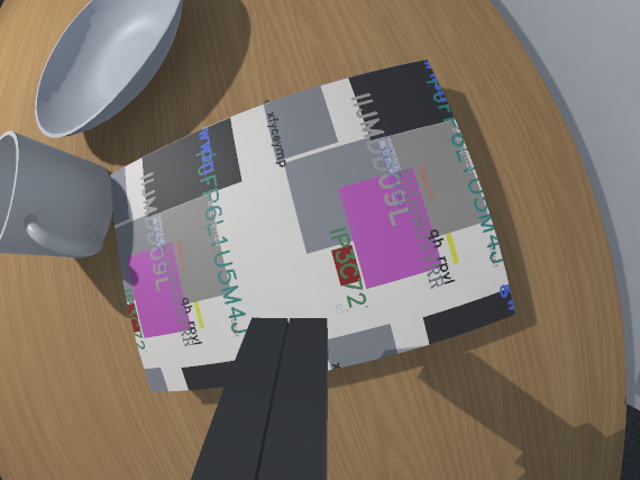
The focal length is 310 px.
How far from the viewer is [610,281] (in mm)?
150

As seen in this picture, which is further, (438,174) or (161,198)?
(161,198)

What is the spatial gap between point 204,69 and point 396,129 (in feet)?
0.531

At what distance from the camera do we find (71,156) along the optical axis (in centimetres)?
18.2

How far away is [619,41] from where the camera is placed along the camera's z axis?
0.180 metres

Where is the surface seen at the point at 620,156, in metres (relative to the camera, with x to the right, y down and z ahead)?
(0.379, -0.103, 0.257)

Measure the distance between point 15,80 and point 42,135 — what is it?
0.222m

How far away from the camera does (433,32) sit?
183 millimetres

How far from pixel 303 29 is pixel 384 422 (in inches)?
10.95

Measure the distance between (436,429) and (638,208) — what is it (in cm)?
37.2

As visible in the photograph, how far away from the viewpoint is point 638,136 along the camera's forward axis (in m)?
0.214

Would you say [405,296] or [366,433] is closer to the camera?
[405,296]

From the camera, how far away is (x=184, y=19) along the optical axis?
22.1 centimetres

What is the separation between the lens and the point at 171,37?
0.592 ft

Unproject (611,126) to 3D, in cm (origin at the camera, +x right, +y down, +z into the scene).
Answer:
(36.7, -14.1, 25.5)

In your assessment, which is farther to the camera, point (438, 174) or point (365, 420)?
point (365, 420)

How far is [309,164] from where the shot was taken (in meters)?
0.161
